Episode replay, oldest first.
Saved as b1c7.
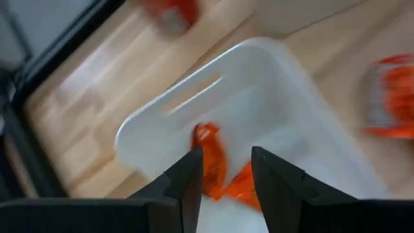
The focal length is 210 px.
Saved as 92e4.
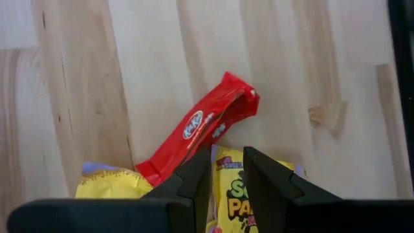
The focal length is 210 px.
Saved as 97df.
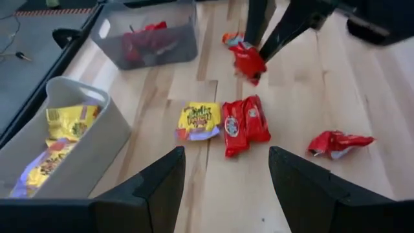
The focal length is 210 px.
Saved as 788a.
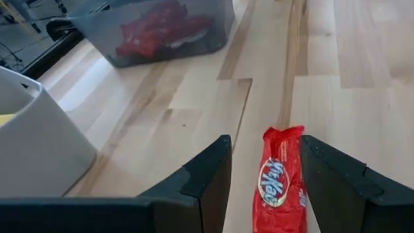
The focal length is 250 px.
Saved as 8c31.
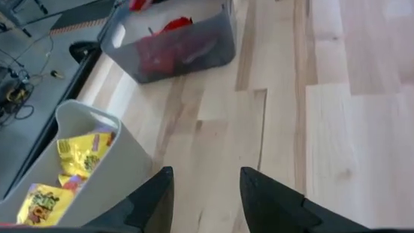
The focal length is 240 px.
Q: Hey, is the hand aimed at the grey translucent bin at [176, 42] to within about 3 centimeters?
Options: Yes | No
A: No
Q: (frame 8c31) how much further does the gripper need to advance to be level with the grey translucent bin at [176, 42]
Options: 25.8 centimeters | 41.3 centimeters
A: 25.8 centimeters
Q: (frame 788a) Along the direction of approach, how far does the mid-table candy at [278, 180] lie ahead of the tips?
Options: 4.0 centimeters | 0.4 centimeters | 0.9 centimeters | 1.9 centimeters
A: 4.0 centimeters
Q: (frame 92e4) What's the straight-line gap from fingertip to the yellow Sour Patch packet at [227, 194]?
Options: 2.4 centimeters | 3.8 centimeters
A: 3.8 centimeters
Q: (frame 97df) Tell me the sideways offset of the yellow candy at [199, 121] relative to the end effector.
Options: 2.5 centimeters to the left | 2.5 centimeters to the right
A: 2.5 centimeters to the left
